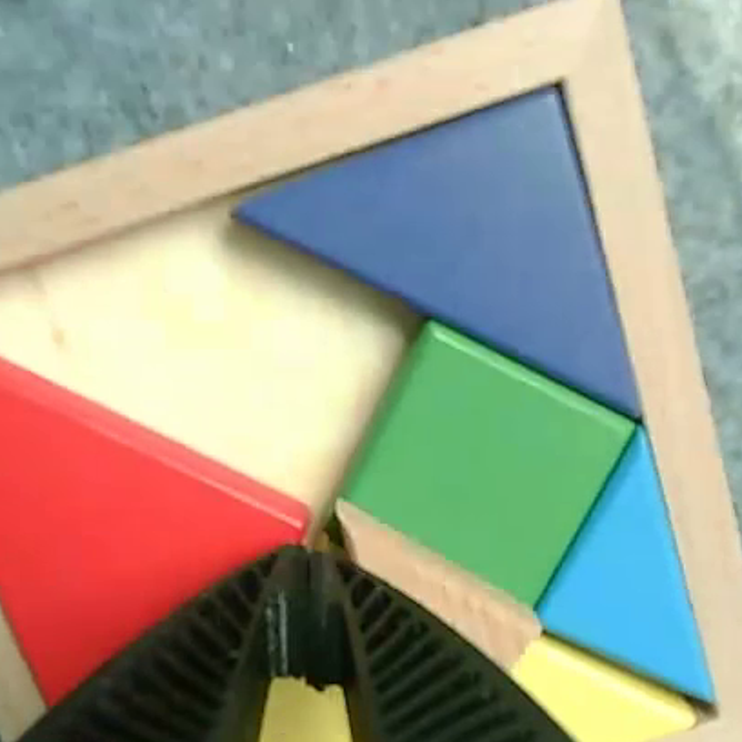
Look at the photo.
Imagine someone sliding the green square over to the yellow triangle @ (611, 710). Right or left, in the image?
right
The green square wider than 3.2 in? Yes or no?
no
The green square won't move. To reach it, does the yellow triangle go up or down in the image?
up
